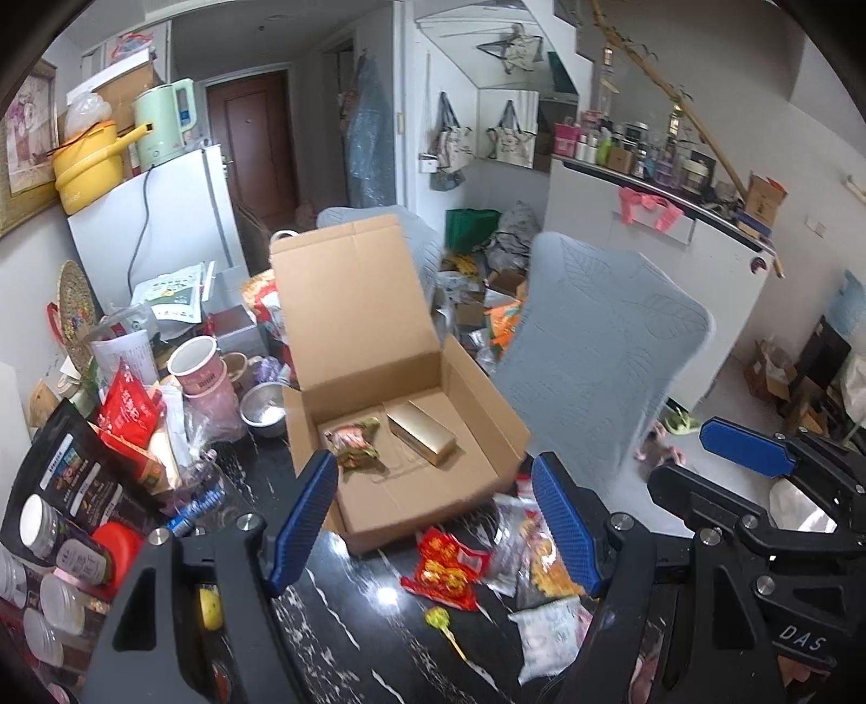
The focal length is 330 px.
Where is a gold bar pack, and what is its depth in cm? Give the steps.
Position in the image: (421, 432)
Edges: (409, 445), (432, 417)
Size in the image = √((432 - 409)² + (445 - 417)²) = 36 px
Actual size ≈ 5.4 cm
Distance from the camera = focal length · actual size / size in the image = 330 · 5.4 / 36 = 49.5 cm
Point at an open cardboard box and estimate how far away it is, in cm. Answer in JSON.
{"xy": [487, 417], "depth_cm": 44.5}
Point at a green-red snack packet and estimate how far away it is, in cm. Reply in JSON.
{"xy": [353, 442], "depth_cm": 44.0}
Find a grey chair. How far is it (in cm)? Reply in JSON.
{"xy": [601, 346], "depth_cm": 64.5}
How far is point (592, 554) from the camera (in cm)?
6.4
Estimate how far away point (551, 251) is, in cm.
66.6
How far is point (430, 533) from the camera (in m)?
0.358
